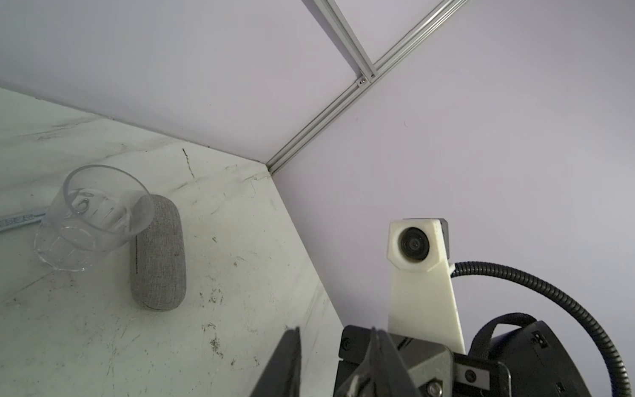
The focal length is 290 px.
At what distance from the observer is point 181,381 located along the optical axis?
1.200ft

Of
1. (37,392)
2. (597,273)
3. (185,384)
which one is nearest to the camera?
(37,392)

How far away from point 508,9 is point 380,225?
568mm

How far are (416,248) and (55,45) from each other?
0.514m

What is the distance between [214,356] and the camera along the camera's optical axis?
0.413 metres

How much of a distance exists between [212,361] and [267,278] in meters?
0.192

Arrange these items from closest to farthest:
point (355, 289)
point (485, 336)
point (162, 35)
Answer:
point (485, 336), point (162, 35), point (355, 289)

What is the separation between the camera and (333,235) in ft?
2.597

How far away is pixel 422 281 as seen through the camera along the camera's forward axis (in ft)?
0.622

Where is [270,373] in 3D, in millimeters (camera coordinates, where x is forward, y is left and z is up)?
(77, 12, -42)

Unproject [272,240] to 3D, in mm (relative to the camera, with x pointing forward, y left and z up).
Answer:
(670, 99, -87)

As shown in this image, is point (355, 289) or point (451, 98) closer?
point (451, 98)

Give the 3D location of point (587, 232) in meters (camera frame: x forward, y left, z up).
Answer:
(0.545, -0.550, -0.064)

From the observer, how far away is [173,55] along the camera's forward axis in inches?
19.00

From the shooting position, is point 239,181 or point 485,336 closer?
point 485,336

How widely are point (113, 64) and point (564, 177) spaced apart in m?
0.849

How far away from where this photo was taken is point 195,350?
399 millimetres

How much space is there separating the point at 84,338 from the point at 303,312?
0.372 m

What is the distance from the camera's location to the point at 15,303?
295 mm

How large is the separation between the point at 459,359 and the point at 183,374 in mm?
335

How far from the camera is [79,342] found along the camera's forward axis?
1.033ft

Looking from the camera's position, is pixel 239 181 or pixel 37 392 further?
pixel 239 181

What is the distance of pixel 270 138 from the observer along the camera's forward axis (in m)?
0.793
